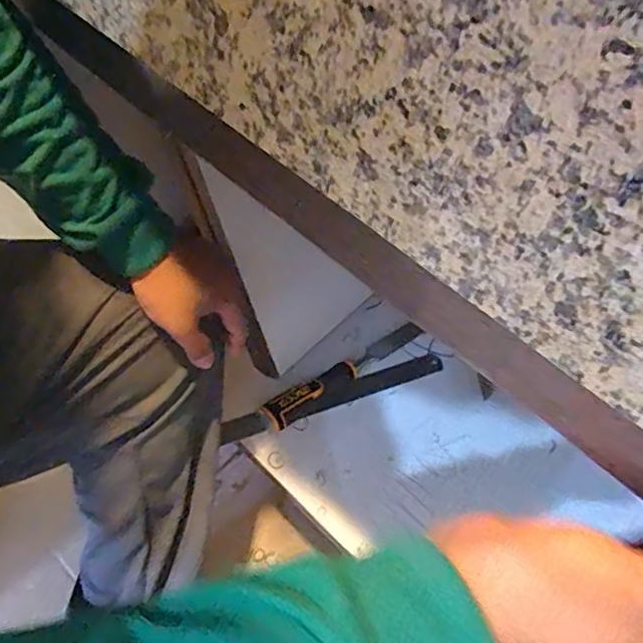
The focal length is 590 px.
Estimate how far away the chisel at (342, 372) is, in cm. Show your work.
Edge pixels: (271, 419), (423, 334)
Actual span ≈ 22.3 cm
Span in pixels = sqrt((423 - 271)^2 + (419 - 334)^2) = 174 px
Distance from the camera = focal length * actual span / span in pixels = 590 * 22.3 / 174 = 75.6 cm
